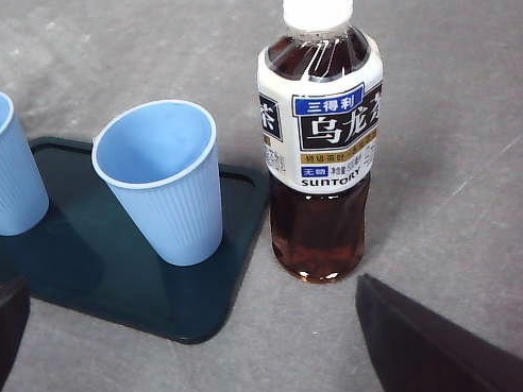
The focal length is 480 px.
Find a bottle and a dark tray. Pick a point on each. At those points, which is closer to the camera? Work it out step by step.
Bottle: at (319, 77), depth ~ 21.8 cm
Dark tray: at (85, 260), depth ~ 38.4 cm
Comparison: 21.8 < 38.4
Closer: bottle
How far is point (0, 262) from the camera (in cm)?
39.9
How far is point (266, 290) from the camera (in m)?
0.340
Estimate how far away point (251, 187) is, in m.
0.404
